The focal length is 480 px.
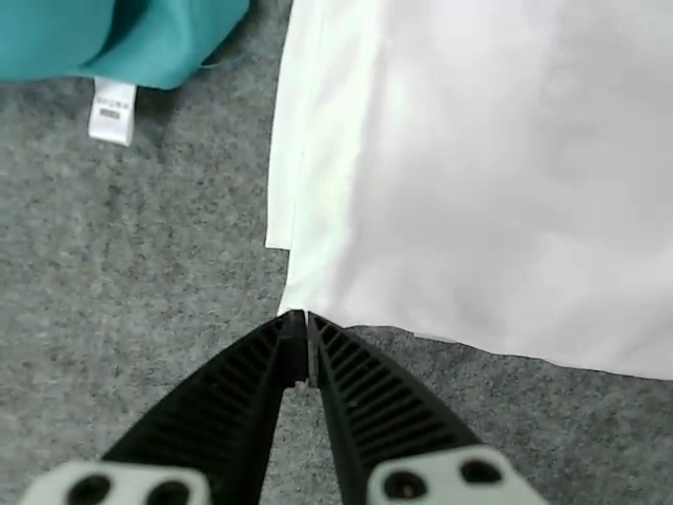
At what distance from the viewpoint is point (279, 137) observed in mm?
145

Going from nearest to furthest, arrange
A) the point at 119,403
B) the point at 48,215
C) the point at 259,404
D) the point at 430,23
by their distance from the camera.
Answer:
the point at 259,404
the point at 430,23
the point at 48,215
the point at 119,403

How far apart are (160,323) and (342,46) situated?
0.359 ft

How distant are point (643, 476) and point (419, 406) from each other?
173mm

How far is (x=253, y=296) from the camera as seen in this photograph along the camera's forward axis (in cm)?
16.5

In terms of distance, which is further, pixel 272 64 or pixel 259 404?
pixel 272 64

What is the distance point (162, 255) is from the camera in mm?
159

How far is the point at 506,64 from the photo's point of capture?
0.449 feet

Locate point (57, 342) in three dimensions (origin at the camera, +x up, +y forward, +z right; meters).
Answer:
(-0.034, 0.171, -0.095)

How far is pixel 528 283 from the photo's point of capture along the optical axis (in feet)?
0.536

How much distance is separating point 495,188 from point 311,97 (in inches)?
2.51

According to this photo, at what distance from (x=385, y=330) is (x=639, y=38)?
11.8cm

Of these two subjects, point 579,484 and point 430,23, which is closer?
point 430,23

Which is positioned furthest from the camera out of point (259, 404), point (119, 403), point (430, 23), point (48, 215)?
point (119, 403)

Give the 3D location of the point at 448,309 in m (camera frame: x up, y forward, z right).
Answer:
(-0.021, 0.165, 0.043)

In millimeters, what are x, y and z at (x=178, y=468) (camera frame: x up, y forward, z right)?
(-35, 76, -23)

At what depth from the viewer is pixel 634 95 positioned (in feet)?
0.464

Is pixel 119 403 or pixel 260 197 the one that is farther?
pixel 119 403

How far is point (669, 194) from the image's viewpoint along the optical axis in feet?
0.497

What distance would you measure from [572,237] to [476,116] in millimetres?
53

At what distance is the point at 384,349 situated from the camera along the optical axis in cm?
17.5

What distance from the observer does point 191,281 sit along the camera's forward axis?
0.163 m

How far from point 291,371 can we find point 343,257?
43 millimetres
